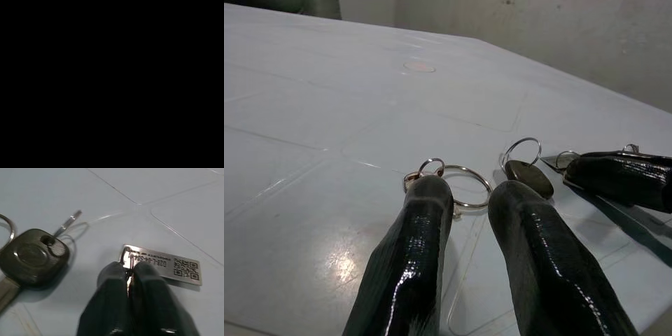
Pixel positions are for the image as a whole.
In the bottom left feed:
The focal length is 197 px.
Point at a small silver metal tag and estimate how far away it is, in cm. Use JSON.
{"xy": [162, 264], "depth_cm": 11.7}
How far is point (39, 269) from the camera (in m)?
0.100
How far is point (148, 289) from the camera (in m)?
0.076
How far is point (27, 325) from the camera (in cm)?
9.2
